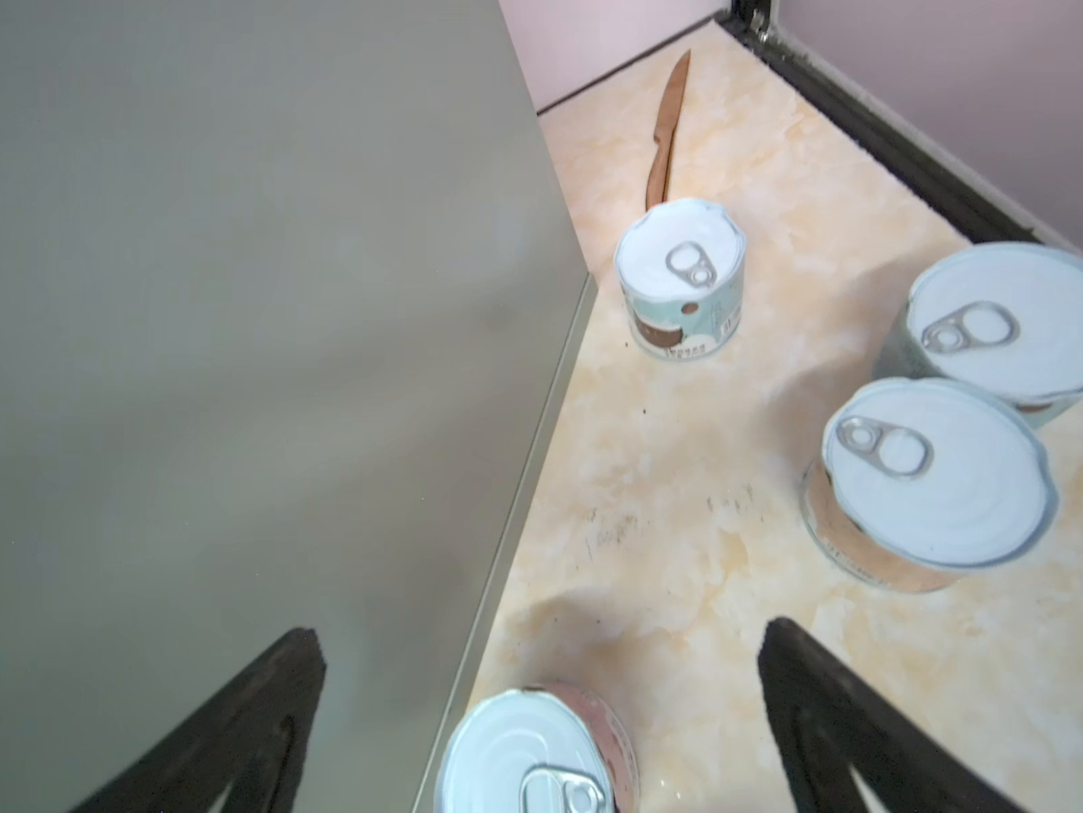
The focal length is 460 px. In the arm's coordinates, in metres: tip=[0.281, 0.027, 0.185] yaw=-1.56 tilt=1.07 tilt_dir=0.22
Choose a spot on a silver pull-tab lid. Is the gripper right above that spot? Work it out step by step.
Silver pull-tab lid: pixel (947, 337)
Going straight down, the gripper lands at: (653, 672)
Offset right in the picture ≈ 0.154 m
Offset up in the picture ≈ 0.114 m
Picture right, in the arm's axes = (cos(yaw), sin(yaw)) = (cos(-1.56), sin(-1.56)) = (0.011, -1.000)
Picture up, in the arm's axes = (-sin(yaw), cos(yaw)) = (1.000, 0.011)
Move = offset right × picture right + offset up × picture up = 0.154 × (0.011, -1.000) + 0.114 × (1.000, 0.011) = (0.116, -0.153) m
Goal = tip + move = (0.281, 0.027) + (0.116, -0.153) = (0.397, -0.126) m
Length of the move = √(0.116² + (-0.153)²) = 0.192 m
Lined up (within 0.02 m)? 0.192 ≥ 0.02, so no
